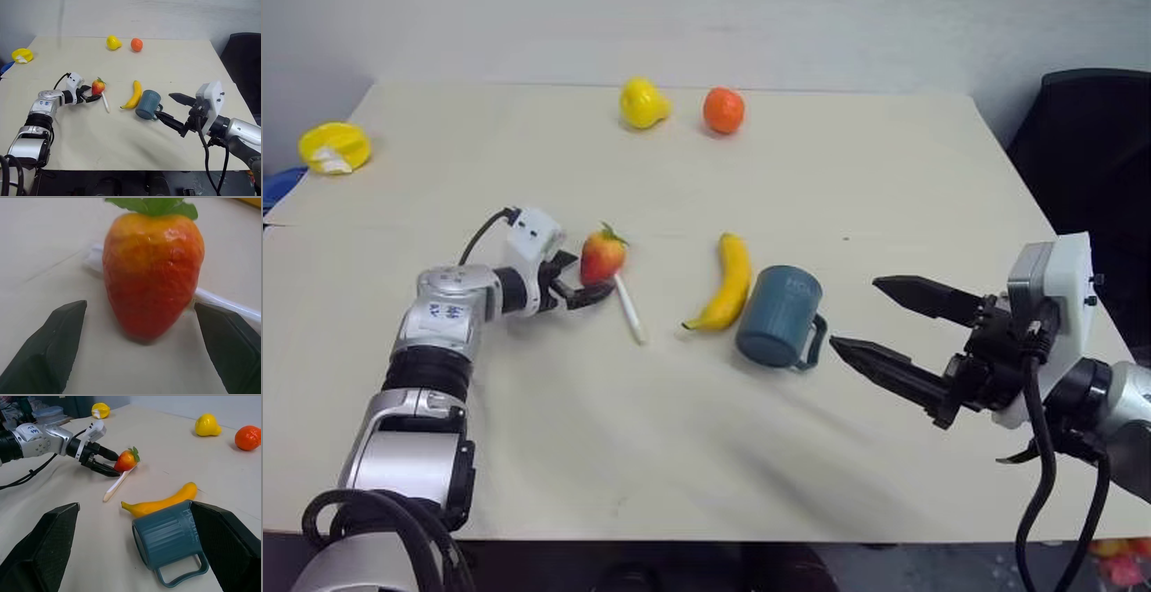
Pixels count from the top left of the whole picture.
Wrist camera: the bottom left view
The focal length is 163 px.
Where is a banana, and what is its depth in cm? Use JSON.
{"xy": [161, 503], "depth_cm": 28.6}
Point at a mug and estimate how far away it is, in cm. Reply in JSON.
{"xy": [170, 537], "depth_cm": 19.7}
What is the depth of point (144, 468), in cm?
43.2
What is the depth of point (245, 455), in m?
0.423
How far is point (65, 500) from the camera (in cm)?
35.9
